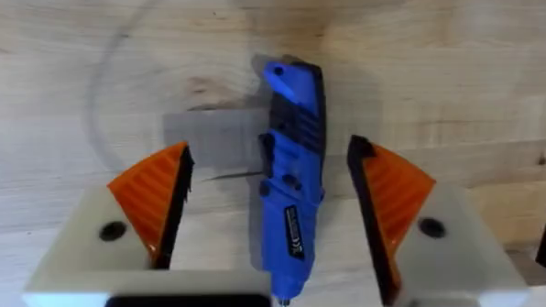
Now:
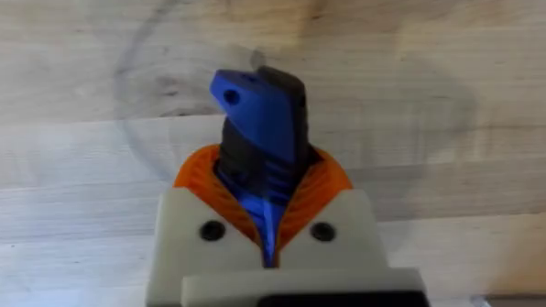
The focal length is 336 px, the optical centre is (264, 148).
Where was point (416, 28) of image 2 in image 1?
[390, 47]
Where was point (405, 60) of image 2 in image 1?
[382, 70]
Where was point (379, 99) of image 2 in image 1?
[363, 99]
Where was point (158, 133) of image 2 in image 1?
[186, 125]
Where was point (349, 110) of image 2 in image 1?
[341, 107]
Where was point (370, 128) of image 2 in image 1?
[356, 122]
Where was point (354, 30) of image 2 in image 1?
[346, 46]
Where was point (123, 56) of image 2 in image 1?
[161, 58]
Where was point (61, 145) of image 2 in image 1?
[98, 135]
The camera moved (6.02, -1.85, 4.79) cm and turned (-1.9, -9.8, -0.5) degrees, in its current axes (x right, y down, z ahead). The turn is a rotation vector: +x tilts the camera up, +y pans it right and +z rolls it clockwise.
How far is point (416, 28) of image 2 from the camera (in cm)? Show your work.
Same point in image 1: (390, 47)
Lens distortion: small
With the camera's turn undone = (390, 47) rotated by (1.9, 9.8, 0.5) degrees = (464, 27)
Parallax in x = 464 - 416 = 48 px
Pixels from centre = 464 - 264 = 200 px
Depth = (focal length × move right - pixels from centre × move ahead) / parallax = (336 × 6.02 - 200 × 4.79) / 48 = (2022.72 - 958) / 48 = 1064.72 / 48 = 22.2 cm
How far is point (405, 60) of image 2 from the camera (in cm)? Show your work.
Same point in image 1: (382, 70)
Lens distortion: small
With the camera's turn undone = (382, 70) rotated by (1.9, 9.8, 0.5) degrees = (454, 53)
Parallax in x = 454 - 405 = 49 px
Pixels from centre = 454 - 264 = 190 px
Depth = (focal length × move right - pixels from centre × move ahead) / parallax = (336 × 6.02 - 190 × 4.79) / 49 = (2022.72 - 910.1) / 49 = 1112.62 / 49 = 22.7 cm
